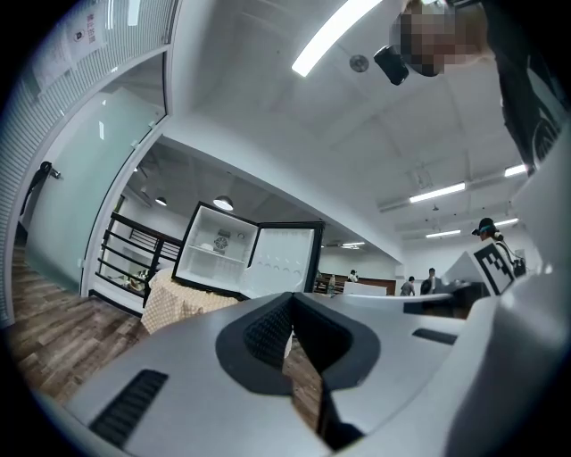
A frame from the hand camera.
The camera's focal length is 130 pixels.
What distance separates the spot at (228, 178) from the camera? 127.0 inches.
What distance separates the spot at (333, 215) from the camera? 102.6 inches.
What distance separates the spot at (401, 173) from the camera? 102.7 inches.
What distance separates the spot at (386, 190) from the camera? 127.1 inches.
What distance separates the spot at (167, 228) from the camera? 151.4 inches.
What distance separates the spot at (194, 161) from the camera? 108.4 inches.
